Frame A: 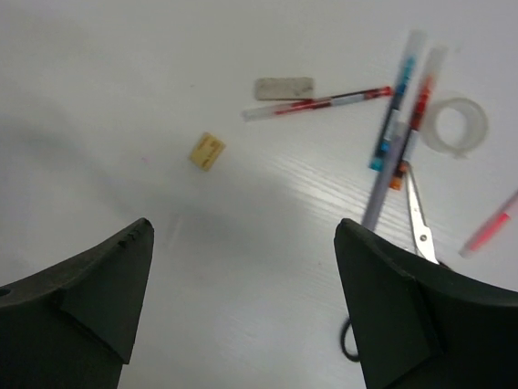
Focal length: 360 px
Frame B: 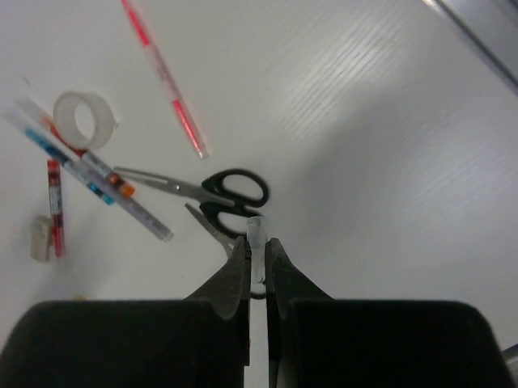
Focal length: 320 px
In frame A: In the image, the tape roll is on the right.
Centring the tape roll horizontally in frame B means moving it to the right.
